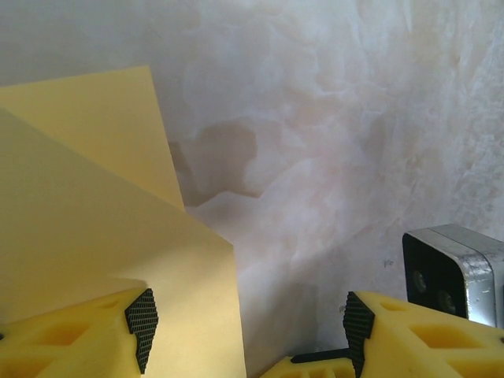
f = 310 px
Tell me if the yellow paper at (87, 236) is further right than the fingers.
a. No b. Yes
a

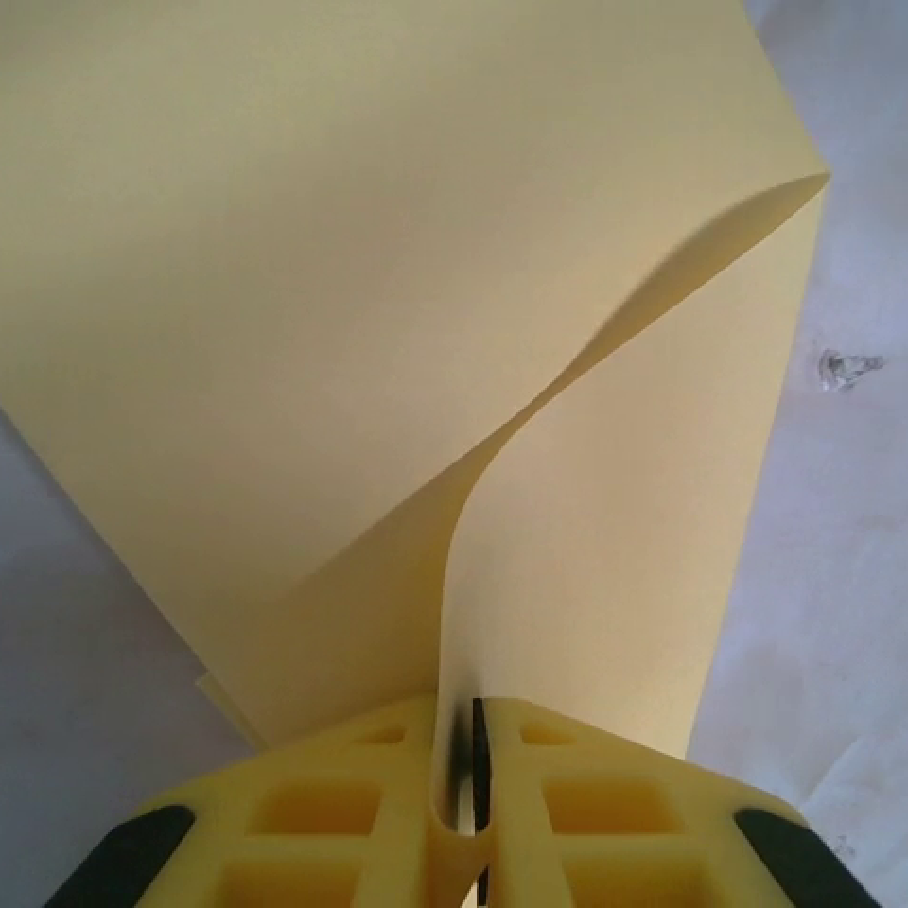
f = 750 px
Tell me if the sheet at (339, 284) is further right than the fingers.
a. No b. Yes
a

